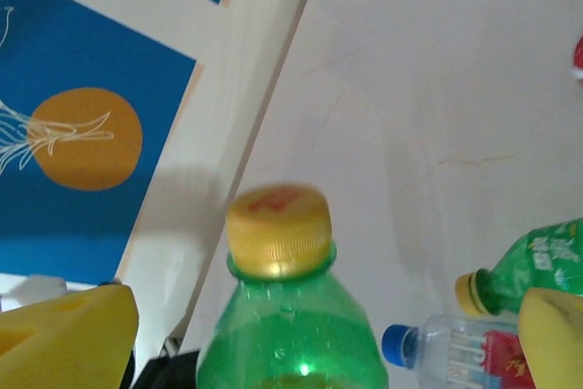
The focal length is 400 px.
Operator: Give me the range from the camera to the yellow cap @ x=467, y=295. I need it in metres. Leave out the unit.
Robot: 0.276
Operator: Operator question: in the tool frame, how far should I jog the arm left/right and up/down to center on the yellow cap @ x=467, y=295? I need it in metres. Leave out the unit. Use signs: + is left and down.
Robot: -0.098, +0.133
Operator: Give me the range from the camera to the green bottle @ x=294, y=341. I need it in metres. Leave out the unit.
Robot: 0.107
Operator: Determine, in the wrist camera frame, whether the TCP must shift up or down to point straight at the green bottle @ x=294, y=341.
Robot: down
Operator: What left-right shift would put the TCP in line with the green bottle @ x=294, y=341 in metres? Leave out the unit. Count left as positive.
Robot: +0.009
